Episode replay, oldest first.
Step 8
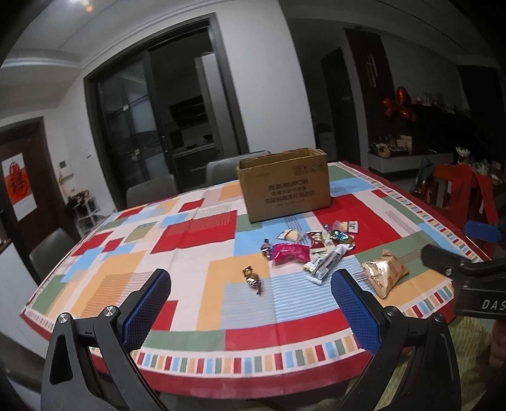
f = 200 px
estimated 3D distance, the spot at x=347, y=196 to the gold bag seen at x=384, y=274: 35.5 centimeters
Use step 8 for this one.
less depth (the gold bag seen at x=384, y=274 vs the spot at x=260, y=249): the gold bag seen at x=384, y=274
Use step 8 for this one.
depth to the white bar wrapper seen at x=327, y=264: 31.3 centimeters
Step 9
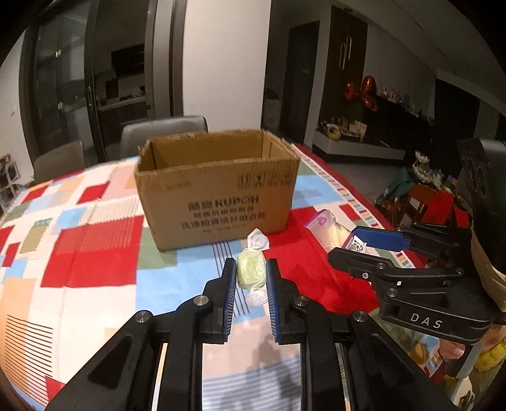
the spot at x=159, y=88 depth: 114.8 centimeters
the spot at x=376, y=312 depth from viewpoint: 23.5 centimeters
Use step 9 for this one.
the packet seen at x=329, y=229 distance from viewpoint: 16.0 centimeters
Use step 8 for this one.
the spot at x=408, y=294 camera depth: 21.2 centimeters
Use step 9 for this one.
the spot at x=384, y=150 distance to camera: 245.3 centimeters
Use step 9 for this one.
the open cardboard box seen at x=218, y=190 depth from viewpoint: 26.0 centimeters
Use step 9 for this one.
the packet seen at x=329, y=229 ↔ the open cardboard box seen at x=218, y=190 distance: 15.7 centimeters
